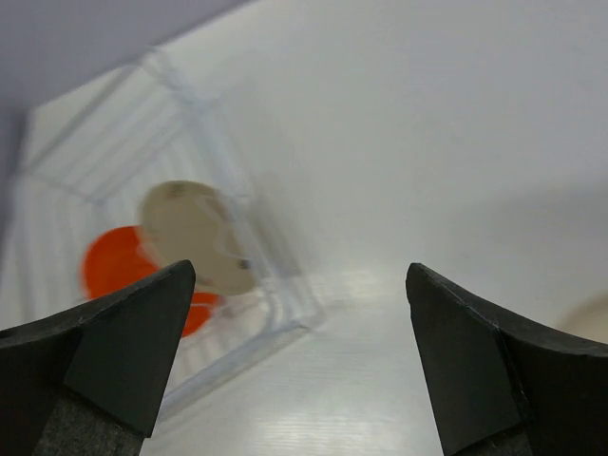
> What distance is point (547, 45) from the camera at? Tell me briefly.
I'd say 14.5 inches.
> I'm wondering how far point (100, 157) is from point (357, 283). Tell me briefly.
Somewhere around 19.9 inches.
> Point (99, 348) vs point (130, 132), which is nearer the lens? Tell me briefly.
Point (99, 348).
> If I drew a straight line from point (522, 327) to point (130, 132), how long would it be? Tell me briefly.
About 25.8 inches apart.
